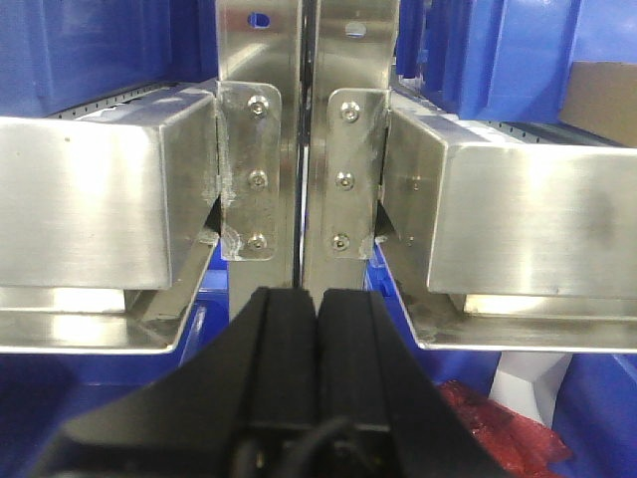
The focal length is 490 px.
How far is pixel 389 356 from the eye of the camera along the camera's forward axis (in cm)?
8.9

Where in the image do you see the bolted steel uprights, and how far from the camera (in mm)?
(304, 149), 340 mm

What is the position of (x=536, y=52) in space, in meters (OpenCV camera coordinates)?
(0.208, -0.149, 0.449)

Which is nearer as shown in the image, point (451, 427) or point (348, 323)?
point (451, 427)

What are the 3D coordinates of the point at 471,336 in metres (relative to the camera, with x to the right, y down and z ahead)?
(0.080, 0.058, 0.240)

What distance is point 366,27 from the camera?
0.973 feet

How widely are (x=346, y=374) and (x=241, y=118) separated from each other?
0.813ft

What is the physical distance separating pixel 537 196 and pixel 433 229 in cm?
4.4

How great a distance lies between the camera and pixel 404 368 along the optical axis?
0.09m

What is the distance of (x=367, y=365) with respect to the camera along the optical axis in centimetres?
8.5

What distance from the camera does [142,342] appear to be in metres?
0.22

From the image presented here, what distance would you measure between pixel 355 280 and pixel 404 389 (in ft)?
0.98

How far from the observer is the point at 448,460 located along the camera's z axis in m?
0.06

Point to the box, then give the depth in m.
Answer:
[601, 99], 0.413 m

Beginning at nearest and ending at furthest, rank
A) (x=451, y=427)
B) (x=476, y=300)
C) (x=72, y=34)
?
(x=451, y=427)
(x=476, y=300)
(x=72, y=34)

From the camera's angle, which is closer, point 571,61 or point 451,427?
point 451,427

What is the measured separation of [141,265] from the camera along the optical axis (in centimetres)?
20.1

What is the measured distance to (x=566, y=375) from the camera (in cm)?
89.8

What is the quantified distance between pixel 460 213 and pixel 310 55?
158mm
